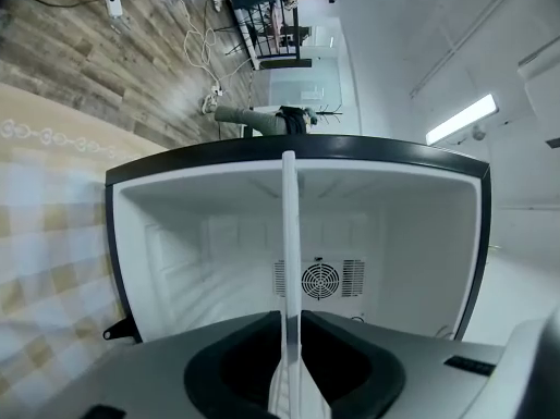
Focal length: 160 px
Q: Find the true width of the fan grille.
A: Approximately 8.2 centimeters
